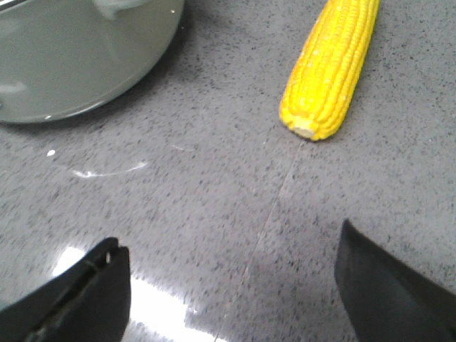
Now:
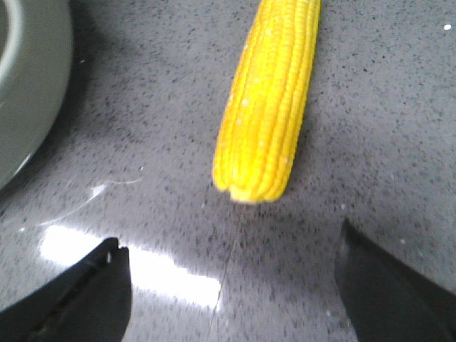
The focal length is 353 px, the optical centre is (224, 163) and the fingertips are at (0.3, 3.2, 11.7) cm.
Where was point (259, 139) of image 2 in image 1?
[324, 77]
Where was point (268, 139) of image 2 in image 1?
[332, 79]
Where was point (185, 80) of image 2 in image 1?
[262, 48]
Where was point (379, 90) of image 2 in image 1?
[422, 73]
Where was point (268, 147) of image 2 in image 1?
[331, 85]
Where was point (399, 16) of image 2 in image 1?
[442, 22]
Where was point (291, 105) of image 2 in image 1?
[352, 60]
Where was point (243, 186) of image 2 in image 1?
[307, 112]
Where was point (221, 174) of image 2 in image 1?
[289, 103]
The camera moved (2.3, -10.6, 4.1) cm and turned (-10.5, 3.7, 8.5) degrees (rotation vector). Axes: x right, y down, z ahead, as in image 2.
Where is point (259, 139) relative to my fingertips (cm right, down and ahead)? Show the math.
In image 1: (324, 77)
Lens distortion: small
Without the rotation = (324, 77) rotated by (10.5, -3.7, -8.5) degrees = (286, -7)
Parallax in y = -7 - 139 = -146 px
Pixels from centre = -7 - 163 = -170 px
Depth = (focal length * move down - pixels from centre * move ahead) / parallax = (353 * (-10.6) - (-170) * 4.1) / (-146) = (-3741.8 - (-697)) / (-146) = -3044.8 / (-146) = 20.9 cm
Right of the camera = (x - centre x) * depth / focal length = (259 - 224) * 20.9 / 353 = 2.1 cm
Down from the camera = (y - centre y) * depth / focal length = (139 - 163) * 20.9 / 353 = -1.4 cm
From the fingertips = (right, down, depth) - fingertips = (2.1, -1.4, 20.9) - (0.3, 3.2, 11.7) = (1.8, -4.6, 9.2) cm
Is that point where the fingertips would close? no
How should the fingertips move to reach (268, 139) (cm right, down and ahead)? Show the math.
In image 1: (332, 79)
Lens distortion: small
Without the rotation = (332, 79) rotated by (10.5, -3.7, -8.5) degrees = (295, -6)
Parallax in y = -6 - 139 = -145 px
Pixels from centre = -6 - 163 = -169 px
Depth = (focal length * move down - pixels from centre * move ahead) / parallax = (353 * (-10.6) - (-169) * 4.1) / (-145) = (-3741.8 - (-692.9)) / (-145) = -3048.9 / (-145) = 21.0 cm
Right of the camera = (x - centre x) * depth / focal length = (268 - 224) * 21.0 / 353 = 2.6 cm
Down from the camera = (y - centre y) * depth / focal length = (139 - 163) * 21.0 / 353 = -1.4 cm
From the fingertips = (right, down, depth) - fingertips = (2.6, -1.4, 21.0) - (0.3, 3.2, 11.7) = (2.3, -4.6, 9.3) cm
Is that point where the fingertips would close? no
